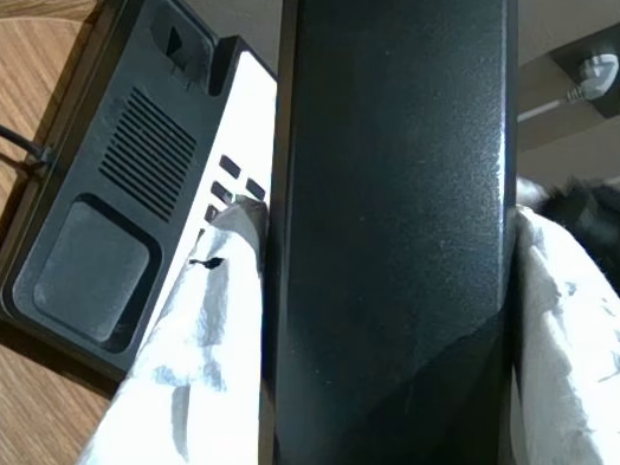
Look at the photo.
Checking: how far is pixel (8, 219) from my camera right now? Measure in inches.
around 14.3 inches
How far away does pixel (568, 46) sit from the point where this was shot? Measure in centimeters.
around 69.0 centimeters
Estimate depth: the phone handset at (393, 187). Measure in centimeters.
around 10.2 centimeters
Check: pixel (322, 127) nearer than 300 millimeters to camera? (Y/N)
Y
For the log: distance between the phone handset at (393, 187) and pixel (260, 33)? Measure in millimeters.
around 554 millimeters
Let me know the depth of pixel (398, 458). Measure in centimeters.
around 9.5 centimeters
